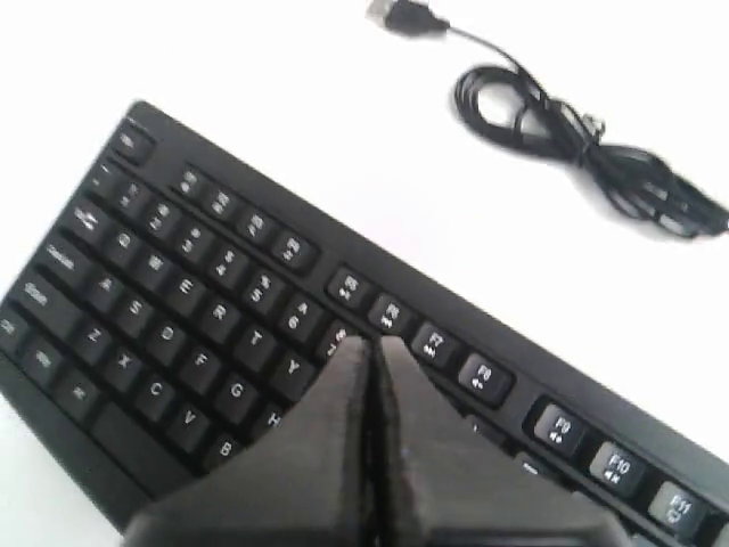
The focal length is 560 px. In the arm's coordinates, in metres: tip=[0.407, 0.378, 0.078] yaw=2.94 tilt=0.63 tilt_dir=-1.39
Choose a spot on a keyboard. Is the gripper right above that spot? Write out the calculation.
Keyboard: pixel (188, 295)
Spot straight below the gripper: (430, 394)
Error right in the image ≈ -0.095 m
Error up in the image ≈ 0.038 m
Image right, in the arm's axes = (cos(yaw), sin(yaw)) = (cos(2.94), sin(2.94)) = (-0.980, 0.200)
Image up, in the arm's axes = (-sin(yaw), cos(yaw)) = (-0.200, -0.980)
Move = error right × image right + error up × image up = -0.095 × (-0.980, 0.200) + 0.038 × (-0.200, -0.980) = (0.086, -0.056) m
Target = tip + move = (0.407, 0.378) + (0.086, -0.056) = (0.493, 0.322) m
Length of the move = √(0.086² + (-0.056)²) = 0.103 m
Lined up (within 0.02 m)? 0.103 ≥ 0.02, so no
